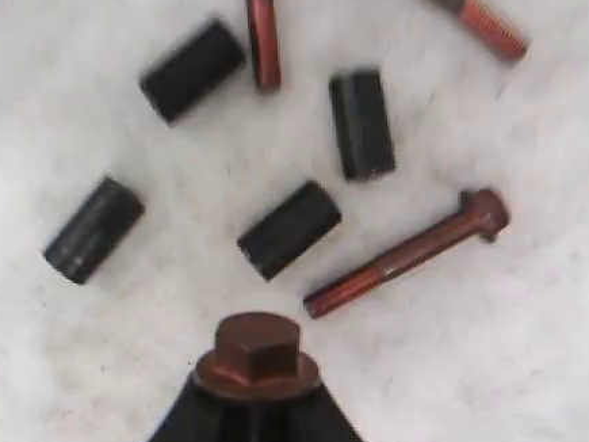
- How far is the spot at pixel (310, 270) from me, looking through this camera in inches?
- 11.2 in.
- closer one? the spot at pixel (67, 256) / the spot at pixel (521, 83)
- Closer: the spot at pixel (67, 256)
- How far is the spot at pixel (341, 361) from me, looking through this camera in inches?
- About 11.0 in.
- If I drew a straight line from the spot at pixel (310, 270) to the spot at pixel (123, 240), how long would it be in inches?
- I get 3.2 in.
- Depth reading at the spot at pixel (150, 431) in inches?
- I'd say 10.6 in.
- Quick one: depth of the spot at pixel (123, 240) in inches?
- The depth is 11.0 in.
